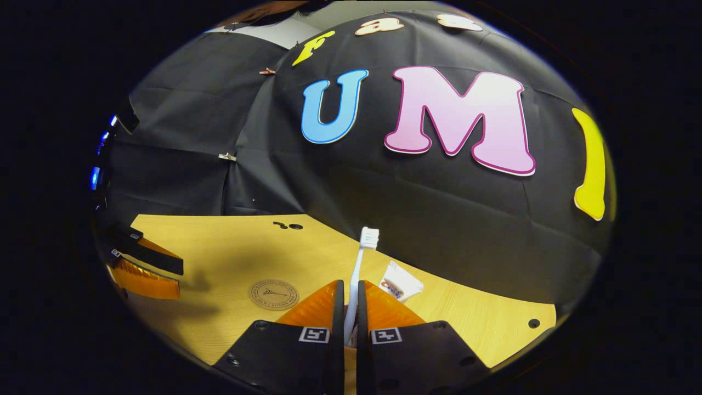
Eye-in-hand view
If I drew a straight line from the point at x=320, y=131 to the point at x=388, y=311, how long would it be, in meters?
It comes to 0.603 m.
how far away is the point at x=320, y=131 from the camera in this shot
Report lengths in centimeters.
Approximately 55.7 cm.
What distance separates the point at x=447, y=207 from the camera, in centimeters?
Roughly 34.5 cm from the viewpoint.
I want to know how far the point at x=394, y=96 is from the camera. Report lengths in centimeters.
Its depth is about 37.3 cm.
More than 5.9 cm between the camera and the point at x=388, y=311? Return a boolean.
true
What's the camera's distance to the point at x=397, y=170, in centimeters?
It's 41.2 cm away.
